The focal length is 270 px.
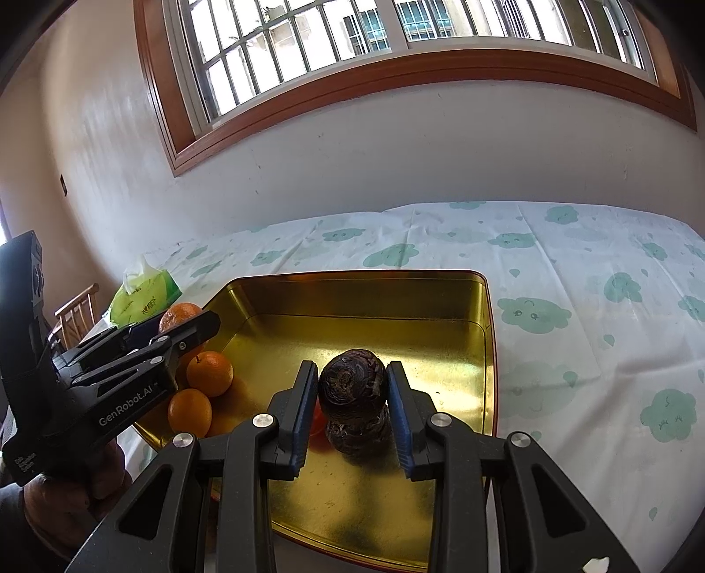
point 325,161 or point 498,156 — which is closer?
point 498,156

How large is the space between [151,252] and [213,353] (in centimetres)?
124.0

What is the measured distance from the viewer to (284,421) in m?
0.079

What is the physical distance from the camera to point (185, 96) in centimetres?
59.7

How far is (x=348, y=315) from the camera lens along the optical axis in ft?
0.788

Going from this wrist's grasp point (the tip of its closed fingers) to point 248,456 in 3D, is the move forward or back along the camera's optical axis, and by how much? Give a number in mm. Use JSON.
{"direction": "back", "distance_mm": 68}

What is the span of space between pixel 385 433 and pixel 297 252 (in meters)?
0.314

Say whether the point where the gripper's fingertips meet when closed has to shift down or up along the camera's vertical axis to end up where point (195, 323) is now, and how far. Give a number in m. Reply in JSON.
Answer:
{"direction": "up", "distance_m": 0.021}

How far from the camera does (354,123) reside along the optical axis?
475 millimetres

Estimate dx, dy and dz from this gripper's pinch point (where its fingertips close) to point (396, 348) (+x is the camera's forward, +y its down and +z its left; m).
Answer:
(0.071, 0.000, -0.033)

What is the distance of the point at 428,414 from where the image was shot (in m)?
0.082

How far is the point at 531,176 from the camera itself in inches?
16.05

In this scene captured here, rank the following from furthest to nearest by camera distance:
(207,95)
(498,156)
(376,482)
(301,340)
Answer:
(207,95) > (498,156) > (301,340) > (376,482)

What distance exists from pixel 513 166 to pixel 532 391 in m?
0.466

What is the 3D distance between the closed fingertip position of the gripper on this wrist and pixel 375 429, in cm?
3.4

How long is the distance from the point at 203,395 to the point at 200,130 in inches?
37.05

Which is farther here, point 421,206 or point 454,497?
point 421,206

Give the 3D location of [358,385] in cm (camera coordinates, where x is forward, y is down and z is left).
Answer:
(10.7, 3.5, -0.3)

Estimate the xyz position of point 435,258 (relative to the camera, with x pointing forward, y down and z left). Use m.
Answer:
(0.290, -0.046, -0.093)

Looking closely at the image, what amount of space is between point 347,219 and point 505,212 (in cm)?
25.8

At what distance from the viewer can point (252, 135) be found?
55.7cm

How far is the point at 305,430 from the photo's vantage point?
0.270 ft

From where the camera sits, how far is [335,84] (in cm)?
42.2

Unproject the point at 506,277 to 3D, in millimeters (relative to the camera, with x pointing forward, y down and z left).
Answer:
(232, -21, -150)

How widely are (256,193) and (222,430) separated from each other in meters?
0.645

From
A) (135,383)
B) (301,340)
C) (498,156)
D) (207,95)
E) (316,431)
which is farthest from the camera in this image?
(207,95)

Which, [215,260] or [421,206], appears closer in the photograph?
[421,206]
